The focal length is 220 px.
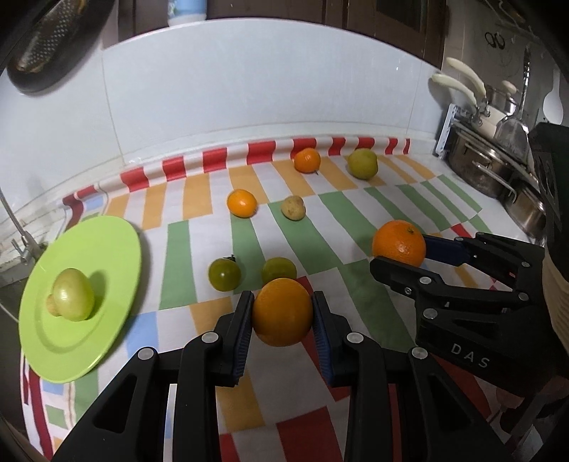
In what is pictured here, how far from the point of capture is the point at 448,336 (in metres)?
0.063

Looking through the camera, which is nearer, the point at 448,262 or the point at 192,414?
the point at 192,414

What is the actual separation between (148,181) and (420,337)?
37.7cm

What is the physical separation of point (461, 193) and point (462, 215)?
6.3cm

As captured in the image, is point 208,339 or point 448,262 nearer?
point 208,339

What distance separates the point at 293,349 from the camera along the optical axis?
0.150m

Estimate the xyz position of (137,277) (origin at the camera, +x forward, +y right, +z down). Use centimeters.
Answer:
(16.4, -13.0, 3.2)

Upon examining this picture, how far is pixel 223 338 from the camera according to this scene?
80 mm

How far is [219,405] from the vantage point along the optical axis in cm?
11.7

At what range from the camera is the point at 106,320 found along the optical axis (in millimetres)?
138

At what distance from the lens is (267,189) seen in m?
0.290

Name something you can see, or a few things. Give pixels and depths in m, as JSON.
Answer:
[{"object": "brown fruit", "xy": [293, 208], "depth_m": 0.235}, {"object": "striped cloth", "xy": [320, 242], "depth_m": 0.227}, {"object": "yellow-green fruit", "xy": [361, 164], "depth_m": 0.300}, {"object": "green plate", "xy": [106, 256], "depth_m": 0.191}]

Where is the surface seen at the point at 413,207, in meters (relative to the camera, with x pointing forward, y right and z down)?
(0.282, 0.197, -0.051)

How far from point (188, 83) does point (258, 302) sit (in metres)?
0.310

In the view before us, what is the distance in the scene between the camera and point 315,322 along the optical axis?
100 mm

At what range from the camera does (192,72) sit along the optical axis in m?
0.219

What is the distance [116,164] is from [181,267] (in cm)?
23.8

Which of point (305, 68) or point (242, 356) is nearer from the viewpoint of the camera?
point (242, 356)
